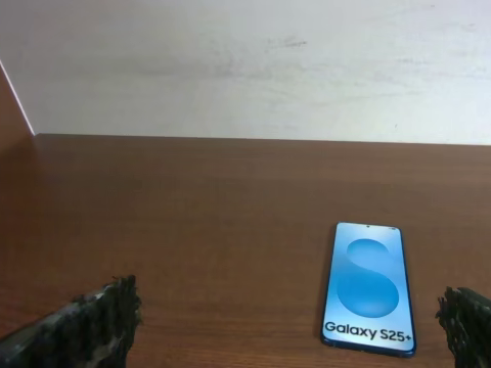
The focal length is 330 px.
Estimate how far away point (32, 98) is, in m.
0.63
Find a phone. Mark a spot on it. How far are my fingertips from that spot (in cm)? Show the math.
Where the fingertips would meet: pixel (292, 302), depth ≈ 9.5 cm
Phone: pixel (367, 312), depth ≈ 28.7 cm
Forward = object depth − fingertip depth = 28.7 − 9.5 = 19.2 cm
Right of the fingertips ≈ 6.3 cm
Down from the fingertips ≈ 7.7 cm
Straight-line distance = √(forward² + right² + down²) = √(19.2² + 6.3² + 7.7²) = 21.6 cm
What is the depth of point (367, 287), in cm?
31.1
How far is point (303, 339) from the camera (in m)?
0.27
